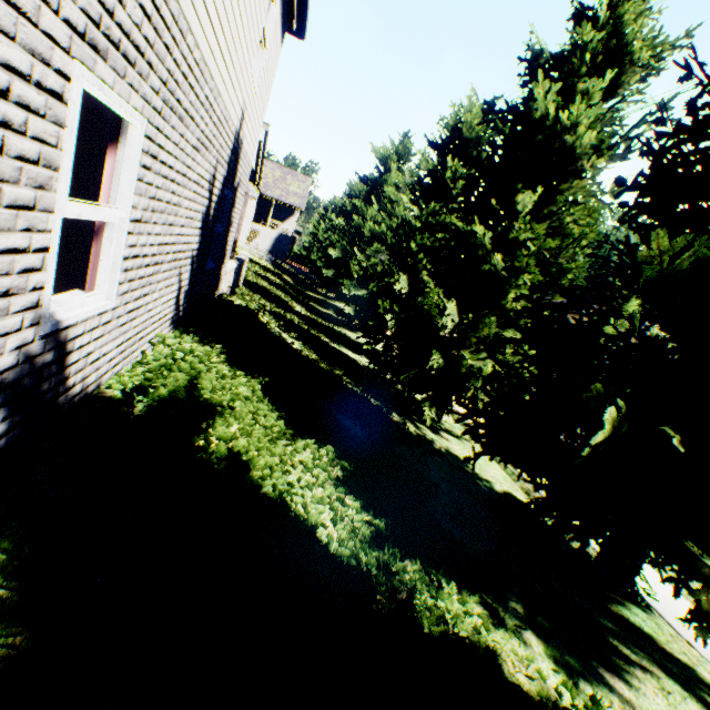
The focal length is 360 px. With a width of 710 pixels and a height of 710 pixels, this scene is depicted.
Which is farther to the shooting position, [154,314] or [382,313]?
[382,313]

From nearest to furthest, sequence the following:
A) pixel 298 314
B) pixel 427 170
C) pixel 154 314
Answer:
pixel 154 314
pixel 427 170
pixel 298 314

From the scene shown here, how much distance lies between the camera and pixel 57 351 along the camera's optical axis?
2545 mm

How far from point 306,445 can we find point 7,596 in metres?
2.97

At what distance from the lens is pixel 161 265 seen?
429cm

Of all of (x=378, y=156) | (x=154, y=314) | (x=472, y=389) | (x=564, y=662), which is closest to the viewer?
(x=564, y=662)

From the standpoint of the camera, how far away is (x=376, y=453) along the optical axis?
18.0 ft

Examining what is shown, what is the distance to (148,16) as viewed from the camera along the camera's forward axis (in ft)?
8.18

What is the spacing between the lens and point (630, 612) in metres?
4.36

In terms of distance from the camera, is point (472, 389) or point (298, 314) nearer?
point (472, 389)

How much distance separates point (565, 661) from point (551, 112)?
868 cm

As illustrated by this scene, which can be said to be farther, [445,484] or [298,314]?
[298,314]

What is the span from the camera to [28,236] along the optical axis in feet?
6.37

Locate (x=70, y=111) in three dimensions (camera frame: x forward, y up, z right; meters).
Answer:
(1.97, 1.35, -1.58)

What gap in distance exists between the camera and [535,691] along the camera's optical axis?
8.87ft

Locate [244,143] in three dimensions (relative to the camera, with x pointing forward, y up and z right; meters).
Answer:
(7.34, 4.37, -2.28)

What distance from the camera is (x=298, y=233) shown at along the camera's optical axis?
63.2 m

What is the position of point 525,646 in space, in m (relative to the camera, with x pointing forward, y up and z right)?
(3.11, -2.55, 1.49)

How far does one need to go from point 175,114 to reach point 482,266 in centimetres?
662

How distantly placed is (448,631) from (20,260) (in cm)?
383

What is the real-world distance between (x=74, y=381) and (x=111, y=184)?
1.66 meters

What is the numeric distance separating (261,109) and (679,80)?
7.59 m

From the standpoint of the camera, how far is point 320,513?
3.46 metres
